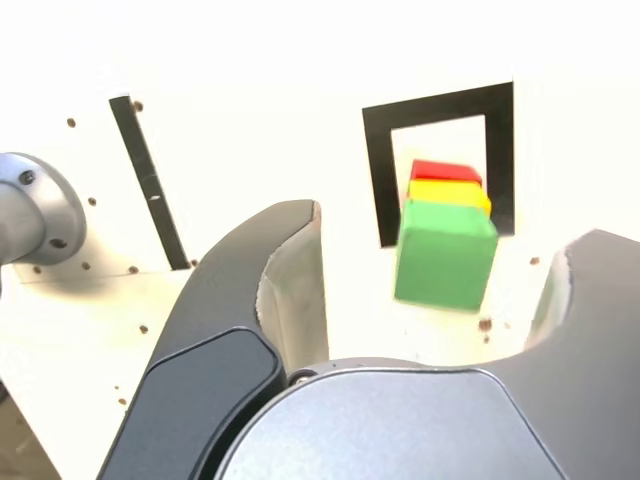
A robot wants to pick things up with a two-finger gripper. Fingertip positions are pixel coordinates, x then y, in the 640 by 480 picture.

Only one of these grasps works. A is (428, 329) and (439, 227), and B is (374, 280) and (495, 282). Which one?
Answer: B

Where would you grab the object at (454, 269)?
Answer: [[378, 228], [501, 248]]

